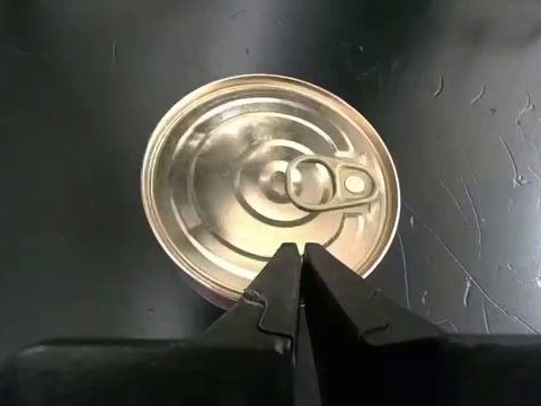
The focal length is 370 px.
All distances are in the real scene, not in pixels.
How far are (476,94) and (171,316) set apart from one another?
0.667ft

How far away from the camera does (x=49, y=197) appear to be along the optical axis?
146 mm

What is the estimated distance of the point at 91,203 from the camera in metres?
0.148

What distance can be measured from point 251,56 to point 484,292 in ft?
0.527

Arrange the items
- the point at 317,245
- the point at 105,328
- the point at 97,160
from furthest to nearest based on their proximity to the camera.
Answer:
1. the point at 97,160
2. the point at 105,328
3. the point at 317,245

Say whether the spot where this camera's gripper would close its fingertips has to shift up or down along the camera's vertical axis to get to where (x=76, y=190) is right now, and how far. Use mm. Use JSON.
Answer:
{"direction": "up", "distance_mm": 23}

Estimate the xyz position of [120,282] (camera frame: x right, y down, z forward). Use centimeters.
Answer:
(-5.7, 3.0, 13.7)

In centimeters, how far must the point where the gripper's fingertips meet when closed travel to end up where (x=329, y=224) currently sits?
2.5

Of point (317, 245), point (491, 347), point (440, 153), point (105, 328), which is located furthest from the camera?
point (440, 153)

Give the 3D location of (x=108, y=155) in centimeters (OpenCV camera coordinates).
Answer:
(-7.0, -2.1, 15.8)

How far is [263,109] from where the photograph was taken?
5.35 inches

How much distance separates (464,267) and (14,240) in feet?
0.613

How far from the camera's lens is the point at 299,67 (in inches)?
7.74

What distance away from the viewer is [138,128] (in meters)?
0.166

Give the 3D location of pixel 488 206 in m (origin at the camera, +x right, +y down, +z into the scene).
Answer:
(0.108, 0.002, 0.180)

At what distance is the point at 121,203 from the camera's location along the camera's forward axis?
0.150 m

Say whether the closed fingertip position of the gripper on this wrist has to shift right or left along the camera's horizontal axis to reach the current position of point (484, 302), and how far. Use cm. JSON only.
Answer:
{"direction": "right", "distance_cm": 8.2}

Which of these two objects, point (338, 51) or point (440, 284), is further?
point (338, 51)

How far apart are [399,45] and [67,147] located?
7.44 inches

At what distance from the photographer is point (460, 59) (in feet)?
0.725

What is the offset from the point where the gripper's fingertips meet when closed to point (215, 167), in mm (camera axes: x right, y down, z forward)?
(-31, -30, 24)

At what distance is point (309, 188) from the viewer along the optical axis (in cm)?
13.4

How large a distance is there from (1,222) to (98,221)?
3.5cm

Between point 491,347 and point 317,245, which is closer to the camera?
point 491,347

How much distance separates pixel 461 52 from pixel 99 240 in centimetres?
22.9

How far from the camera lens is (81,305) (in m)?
0.132

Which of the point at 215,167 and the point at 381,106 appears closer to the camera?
the point at 215,167
